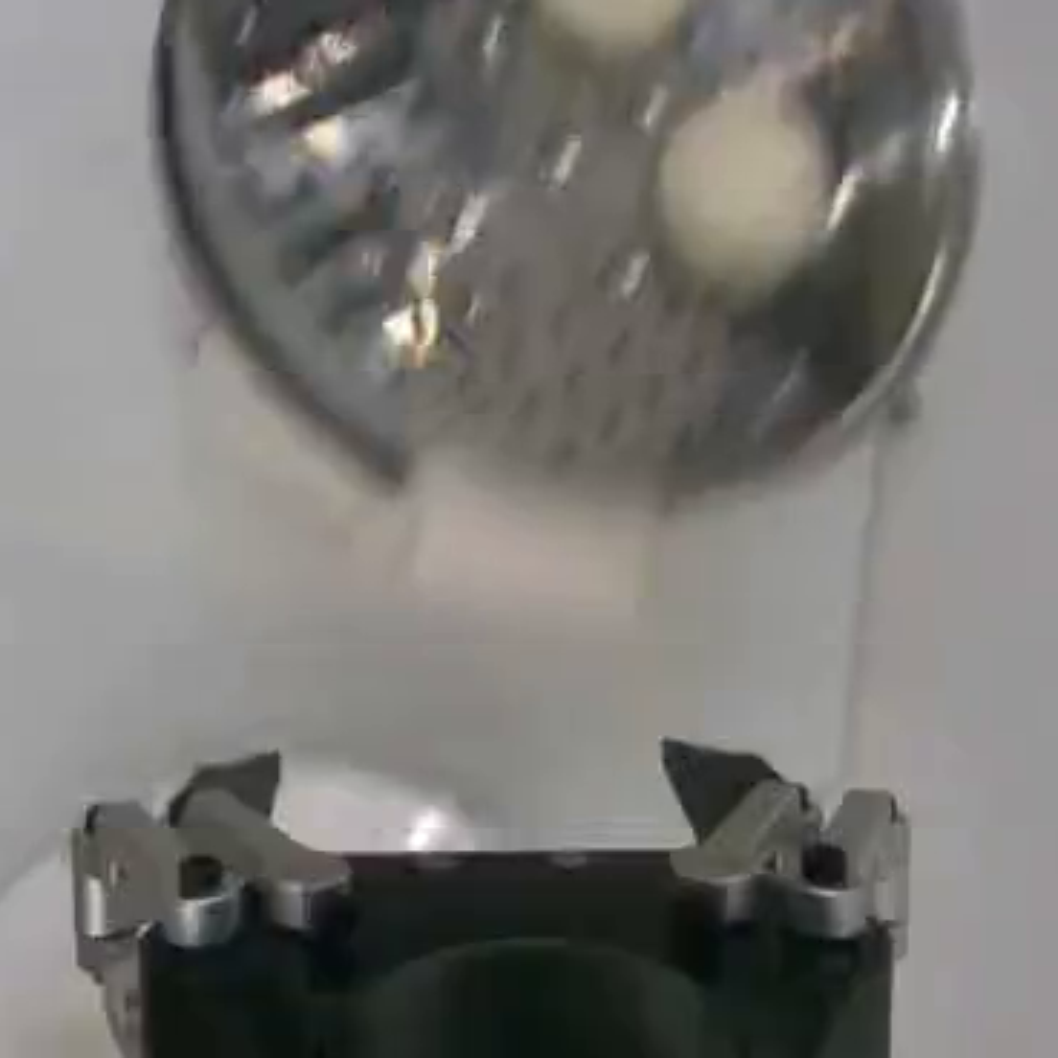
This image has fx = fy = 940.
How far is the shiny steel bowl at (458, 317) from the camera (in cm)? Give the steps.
Physical span ~ 27.4 cm
Edges: (188, 253), (964, 253)
Span in pixels = 964 - 188 = 776 px
Depth = focal length * physical span / span in pixels = 940 * 27.4 / 776 = 33.2 cm
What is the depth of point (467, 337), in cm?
35.5
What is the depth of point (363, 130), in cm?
34.8
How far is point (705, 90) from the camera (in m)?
0.394
